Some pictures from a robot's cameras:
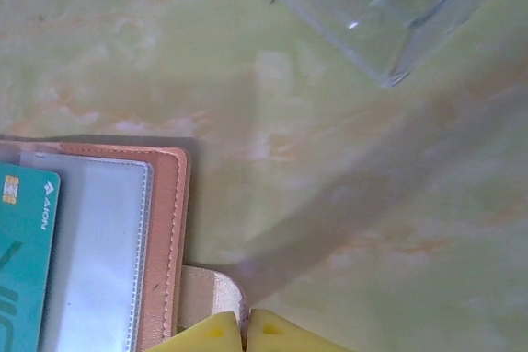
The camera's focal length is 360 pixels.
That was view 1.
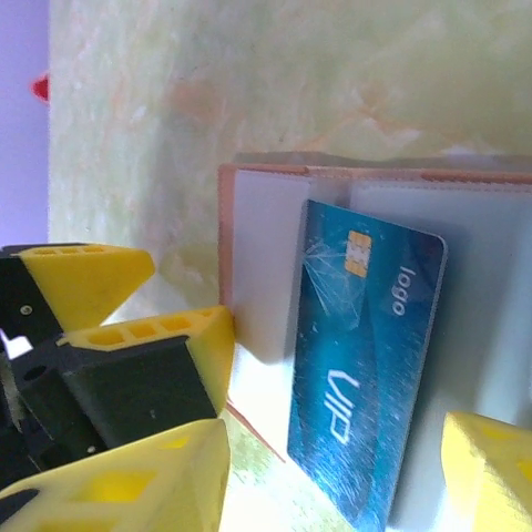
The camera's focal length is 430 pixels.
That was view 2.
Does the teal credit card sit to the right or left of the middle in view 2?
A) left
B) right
B) right
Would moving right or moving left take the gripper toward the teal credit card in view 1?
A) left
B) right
A) left
